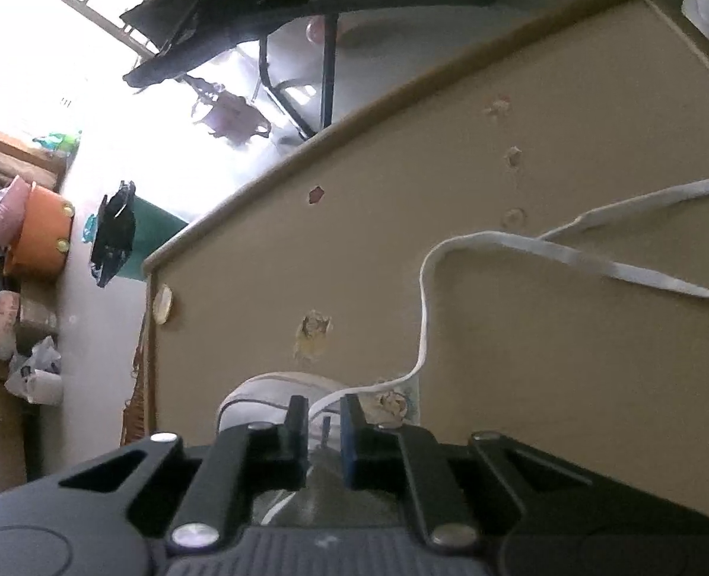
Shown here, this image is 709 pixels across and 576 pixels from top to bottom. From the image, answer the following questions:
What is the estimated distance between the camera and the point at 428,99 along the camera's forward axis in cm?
24.0

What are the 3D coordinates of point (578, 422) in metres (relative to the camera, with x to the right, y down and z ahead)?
(0.087, 0.051, 0.150)

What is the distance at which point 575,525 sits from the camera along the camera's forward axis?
52 mm

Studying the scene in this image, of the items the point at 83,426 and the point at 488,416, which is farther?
the point at 83,426

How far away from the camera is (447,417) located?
0.599 ft

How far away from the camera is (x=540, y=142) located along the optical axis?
193 mm

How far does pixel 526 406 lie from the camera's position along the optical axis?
6.46 inches

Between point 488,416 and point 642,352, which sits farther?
point 488,416

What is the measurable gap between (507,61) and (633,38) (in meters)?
0.076

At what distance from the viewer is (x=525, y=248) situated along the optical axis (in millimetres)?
183

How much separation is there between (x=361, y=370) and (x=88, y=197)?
234.9 cm

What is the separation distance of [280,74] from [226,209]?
3.404ft

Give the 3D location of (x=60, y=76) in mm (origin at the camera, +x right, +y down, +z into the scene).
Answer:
(-2162, -1625, 2499)

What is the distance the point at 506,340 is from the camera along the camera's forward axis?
17.8 centimetres

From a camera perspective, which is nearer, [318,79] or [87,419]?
[318,79]

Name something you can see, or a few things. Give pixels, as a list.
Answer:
- white lace (496, 240)

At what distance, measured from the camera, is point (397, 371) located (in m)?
0.204

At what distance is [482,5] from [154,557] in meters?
1.021
